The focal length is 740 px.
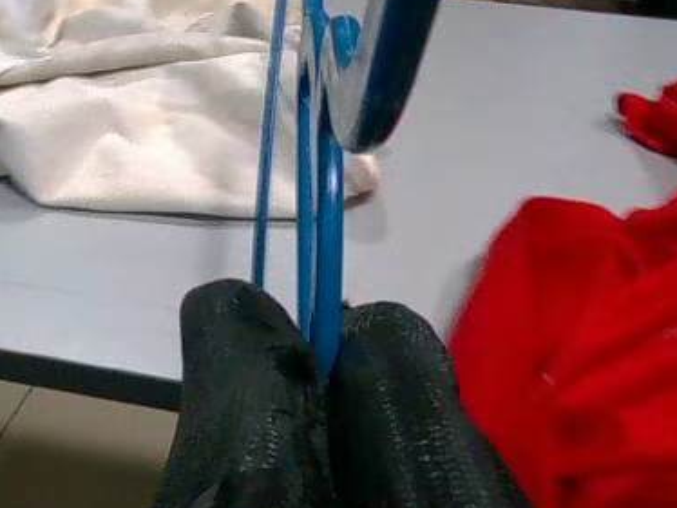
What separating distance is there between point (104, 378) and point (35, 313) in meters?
0.04

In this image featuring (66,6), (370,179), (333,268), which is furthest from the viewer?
(66,6)

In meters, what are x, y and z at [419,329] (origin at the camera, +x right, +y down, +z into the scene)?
(0.009, 0.009, 0.084)

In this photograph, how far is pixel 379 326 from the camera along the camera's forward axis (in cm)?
8.4

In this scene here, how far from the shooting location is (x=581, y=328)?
268 mm

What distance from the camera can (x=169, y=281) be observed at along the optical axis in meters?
0.31

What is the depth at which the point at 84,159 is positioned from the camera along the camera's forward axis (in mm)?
365

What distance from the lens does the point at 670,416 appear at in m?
0.25

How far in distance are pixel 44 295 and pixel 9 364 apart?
3.8 cm

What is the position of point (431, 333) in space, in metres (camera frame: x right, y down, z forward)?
(0.011, 0.009, 0.085)

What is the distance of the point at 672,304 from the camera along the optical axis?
0.901ft

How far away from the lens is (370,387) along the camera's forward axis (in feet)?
0.24

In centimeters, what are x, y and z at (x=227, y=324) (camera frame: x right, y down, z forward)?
(-1.3, 0.8, 8.4)

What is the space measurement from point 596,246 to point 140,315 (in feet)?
0.63

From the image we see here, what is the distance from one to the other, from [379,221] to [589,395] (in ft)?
0.51

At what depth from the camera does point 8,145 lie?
1.125 ft

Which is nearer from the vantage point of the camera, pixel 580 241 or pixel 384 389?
pixel 384 389

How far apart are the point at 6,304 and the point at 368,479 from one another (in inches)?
10.12

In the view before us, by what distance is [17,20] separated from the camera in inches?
16.67

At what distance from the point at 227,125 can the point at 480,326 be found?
19.5 centimetres

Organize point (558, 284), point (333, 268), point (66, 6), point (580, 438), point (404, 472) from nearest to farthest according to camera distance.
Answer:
1. point (404, 472)
2. point (333, 268)
3. point (580, 438)
4. point (558, 284)
5. point (66, 6)

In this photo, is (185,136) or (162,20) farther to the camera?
(162,20)
